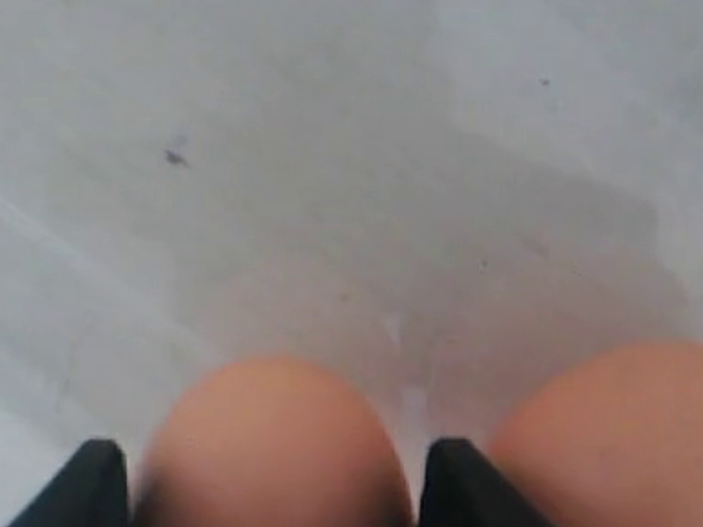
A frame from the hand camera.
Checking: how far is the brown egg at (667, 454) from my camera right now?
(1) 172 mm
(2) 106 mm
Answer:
2
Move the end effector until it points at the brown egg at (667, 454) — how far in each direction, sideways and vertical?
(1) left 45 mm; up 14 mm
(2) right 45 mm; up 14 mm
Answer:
2
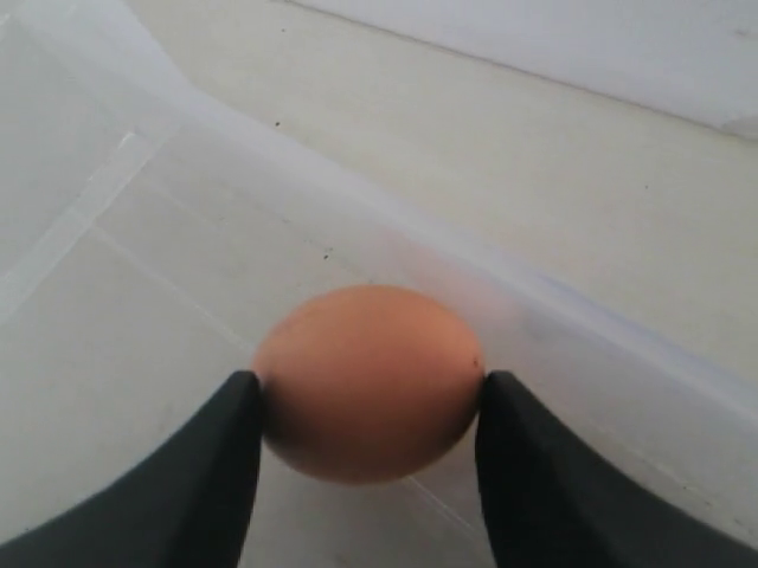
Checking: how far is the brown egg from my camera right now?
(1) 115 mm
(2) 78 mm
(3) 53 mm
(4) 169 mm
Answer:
1
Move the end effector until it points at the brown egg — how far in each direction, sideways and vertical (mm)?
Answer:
left 1 mm; up 11 mm
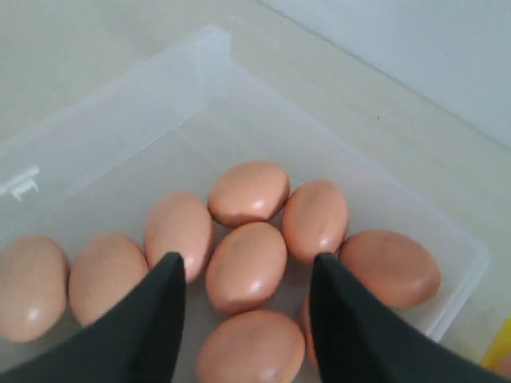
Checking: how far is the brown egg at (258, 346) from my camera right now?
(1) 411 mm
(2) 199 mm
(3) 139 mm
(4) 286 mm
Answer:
2
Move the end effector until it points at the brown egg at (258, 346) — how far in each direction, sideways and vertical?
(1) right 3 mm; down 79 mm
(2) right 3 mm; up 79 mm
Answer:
1
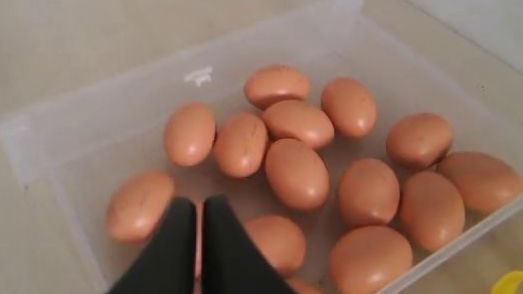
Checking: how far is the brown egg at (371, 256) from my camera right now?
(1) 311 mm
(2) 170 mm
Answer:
1
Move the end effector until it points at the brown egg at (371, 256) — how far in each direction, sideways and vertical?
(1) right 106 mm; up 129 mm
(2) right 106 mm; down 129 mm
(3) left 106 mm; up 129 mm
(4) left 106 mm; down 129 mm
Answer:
2
